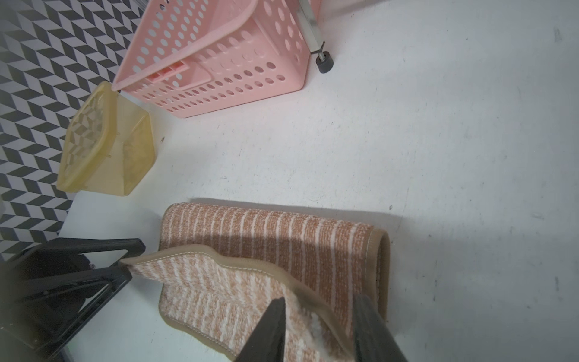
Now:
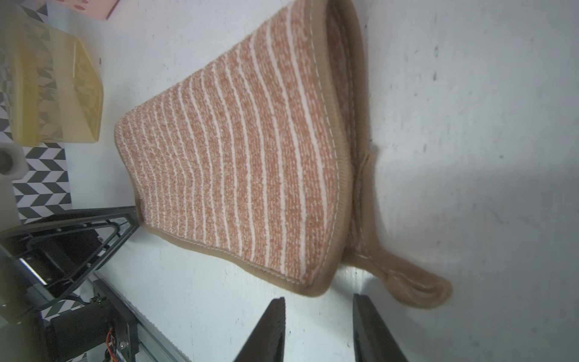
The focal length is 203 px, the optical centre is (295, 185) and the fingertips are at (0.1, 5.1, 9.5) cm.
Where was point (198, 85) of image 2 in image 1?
[261, 224]
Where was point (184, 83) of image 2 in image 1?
[248, 215]
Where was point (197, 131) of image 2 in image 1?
[246, 251]
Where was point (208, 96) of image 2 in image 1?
[266, 235]
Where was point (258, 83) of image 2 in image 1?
[313, 252]
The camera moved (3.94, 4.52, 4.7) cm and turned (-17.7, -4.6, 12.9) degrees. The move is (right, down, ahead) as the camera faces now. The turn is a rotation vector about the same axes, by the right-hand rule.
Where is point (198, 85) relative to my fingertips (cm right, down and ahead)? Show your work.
In image 1: (261, 224)
Lens distortion: small, but non-square pixels can throw off triangulation
Depth ≈ 12.9 cm
Right of the camera ≈ -6.2 cm
Down from the camera ≈ -6.0 cm
From the fingertips = (right, down, depth) − fingertips = (-6.2, -6.0, 12.9) − (0.1, 5.1, 9.5) = (-6.3, -11.1, 3.4) cm
Between the fingers? no
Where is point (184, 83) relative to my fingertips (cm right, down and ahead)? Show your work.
In image 1: (248, 215)
Lens distortion: small, but non-square pixels can throw off triangulation
Depth ≈ 14.0 cm
Right of the camera ≈ -7.8 cm
Down from the camera ≈ -6.6 cm
From the fingertips = (right, down, depth) − fingertips = (-7.8, -6.6, 14.0) − (0.1, 5.1, 9.5) = (-7.9, -11.7, 4.5) cm
Between the fingers? no
